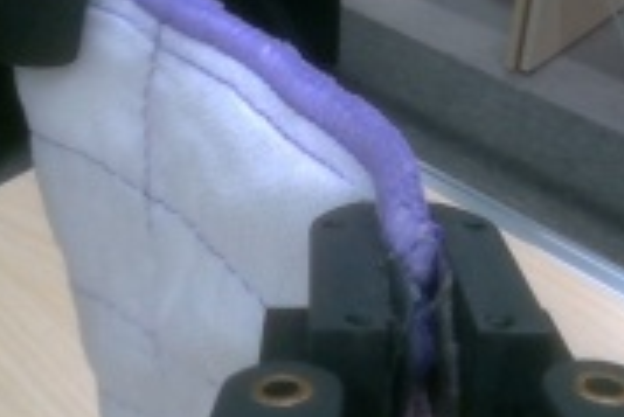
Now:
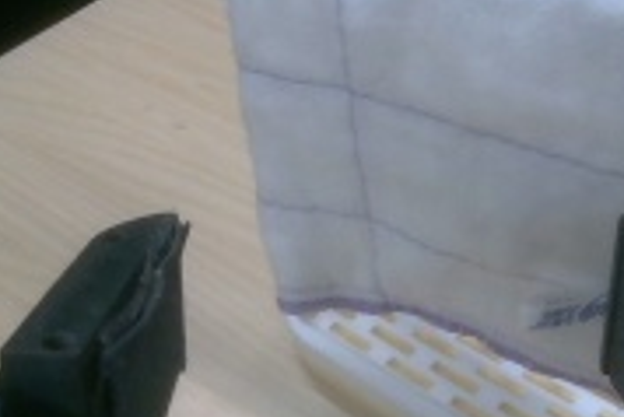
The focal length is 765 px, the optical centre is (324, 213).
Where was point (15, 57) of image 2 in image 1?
[26, 182]
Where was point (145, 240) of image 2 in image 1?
on the gripper
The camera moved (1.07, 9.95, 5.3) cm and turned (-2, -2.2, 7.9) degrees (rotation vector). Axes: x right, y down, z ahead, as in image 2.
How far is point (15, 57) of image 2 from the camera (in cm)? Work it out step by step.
Match in image 1: (26, 182)
Lens distortion: small
Corrected for the turn = (26, 182) rotated by (2, 2.2, -7.9) degrees = (56, 195)
Disparity in y = 195 − 57 = 138 px
Pixels from centre = 195 − 213 = -18 px
Depth = (focal length × move down − pixels from centre × move ahead) / disparity = (765 × 9.95 − (-18) × 5.3) / 138 = (7611.75 − (-95.4)) / 138 = 7707.15 / 138 = 55.8 cm
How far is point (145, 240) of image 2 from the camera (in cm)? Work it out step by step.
Match in image 1: it moves with the camera, so can't triangulate
Estimated depth ≈ 9.3 cm
